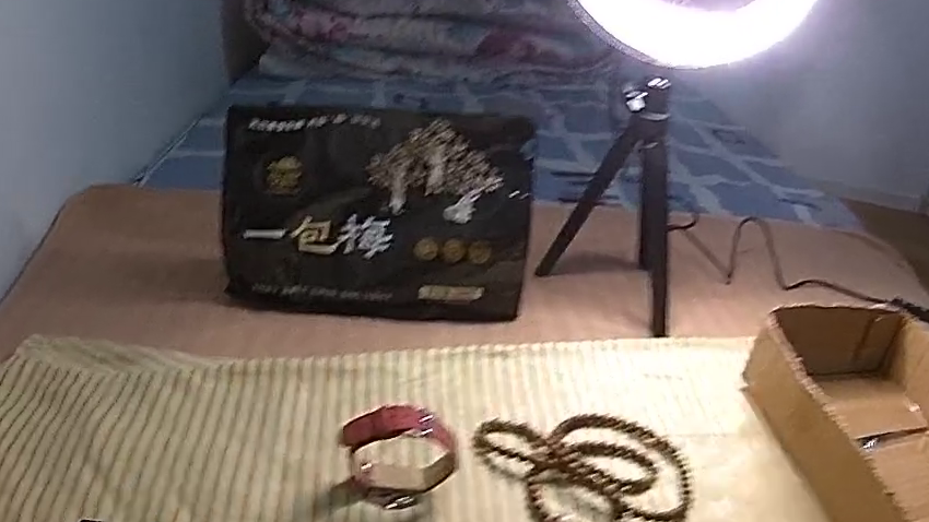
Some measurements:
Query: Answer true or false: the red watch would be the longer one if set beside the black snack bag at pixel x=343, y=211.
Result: false
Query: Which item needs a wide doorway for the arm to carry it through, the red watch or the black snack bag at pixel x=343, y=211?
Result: the black snack bag
